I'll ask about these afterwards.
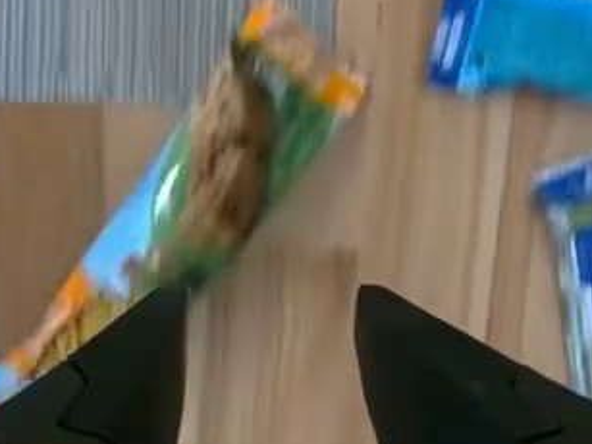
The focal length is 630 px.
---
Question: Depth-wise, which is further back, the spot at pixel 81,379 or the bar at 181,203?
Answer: bar at 181,203

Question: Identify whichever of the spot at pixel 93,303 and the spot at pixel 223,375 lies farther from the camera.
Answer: spot at pixel 223,375

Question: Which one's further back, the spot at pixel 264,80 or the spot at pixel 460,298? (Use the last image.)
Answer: spot at pixel 460,298

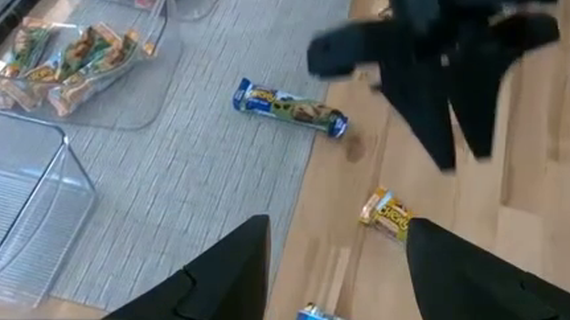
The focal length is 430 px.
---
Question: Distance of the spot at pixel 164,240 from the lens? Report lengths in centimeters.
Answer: 42.3

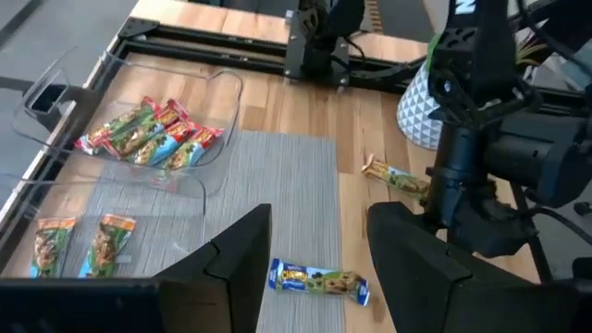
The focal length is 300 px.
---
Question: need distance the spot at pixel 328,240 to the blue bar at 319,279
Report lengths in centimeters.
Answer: 6.4

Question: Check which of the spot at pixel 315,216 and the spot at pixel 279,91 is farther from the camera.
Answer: spot at pixel 279,91

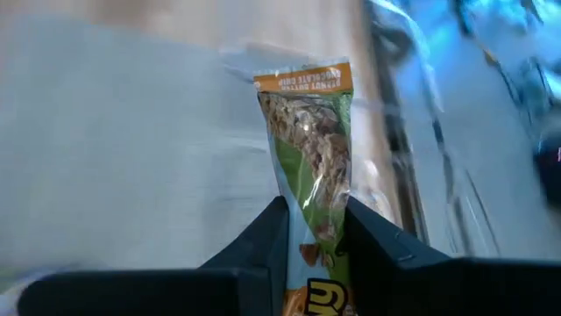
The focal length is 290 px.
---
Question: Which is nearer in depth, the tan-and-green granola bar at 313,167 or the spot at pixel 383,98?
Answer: tan-and-green granola bar at 313,167

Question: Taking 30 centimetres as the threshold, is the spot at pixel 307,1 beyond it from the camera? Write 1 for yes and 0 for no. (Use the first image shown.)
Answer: 0

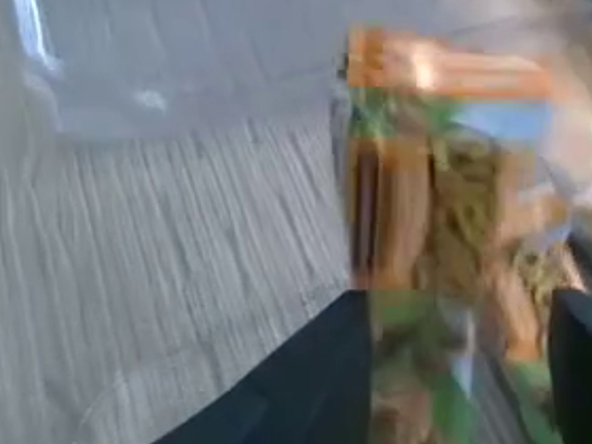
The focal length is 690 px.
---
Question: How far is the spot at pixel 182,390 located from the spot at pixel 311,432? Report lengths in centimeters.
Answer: 13.7

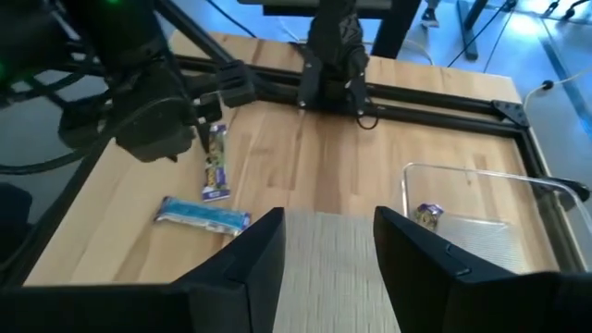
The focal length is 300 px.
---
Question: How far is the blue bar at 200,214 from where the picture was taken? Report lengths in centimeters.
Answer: 42.5

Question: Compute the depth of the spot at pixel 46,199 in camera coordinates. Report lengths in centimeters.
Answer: 43.5

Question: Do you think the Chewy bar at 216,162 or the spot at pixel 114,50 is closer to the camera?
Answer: spot at pixel 114,50

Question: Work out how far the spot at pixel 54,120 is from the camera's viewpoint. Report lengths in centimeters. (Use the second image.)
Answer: 50.0

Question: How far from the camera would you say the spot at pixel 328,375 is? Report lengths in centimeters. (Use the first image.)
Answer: 19.0

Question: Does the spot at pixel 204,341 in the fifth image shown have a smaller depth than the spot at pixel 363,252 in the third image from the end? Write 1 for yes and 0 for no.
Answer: 0

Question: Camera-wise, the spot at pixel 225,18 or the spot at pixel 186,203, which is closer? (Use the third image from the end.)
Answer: spot at pixel 186,203

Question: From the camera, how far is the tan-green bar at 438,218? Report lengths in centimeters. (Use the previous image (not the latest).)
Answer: 10.1

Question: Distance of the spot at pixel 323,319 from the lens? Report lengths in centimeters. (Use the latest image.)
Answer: 37.8

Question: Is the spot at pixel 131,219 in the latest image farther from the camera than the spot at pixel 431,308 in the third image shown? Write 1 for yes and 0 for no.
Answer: 1

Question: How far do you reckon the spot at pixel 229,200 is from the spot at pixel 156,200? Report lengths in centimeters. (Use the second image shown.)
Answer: 7.5

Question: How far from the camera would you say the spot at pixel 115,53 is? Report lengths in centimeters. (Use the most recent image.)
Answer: 22.7

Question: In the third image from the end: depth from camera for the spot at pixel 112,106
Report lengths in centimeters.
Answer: 26.8

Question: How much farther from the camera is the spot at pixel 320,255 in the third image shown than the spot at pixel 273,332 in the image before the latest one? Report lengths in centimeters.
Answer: 21.5

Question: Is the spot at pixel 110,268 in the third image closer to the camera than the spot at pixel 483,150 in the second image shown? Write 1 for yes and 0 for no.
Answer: 0

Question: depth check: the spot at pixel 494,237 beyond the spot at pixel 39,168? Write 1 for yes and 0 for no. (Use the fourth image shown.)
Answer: 1

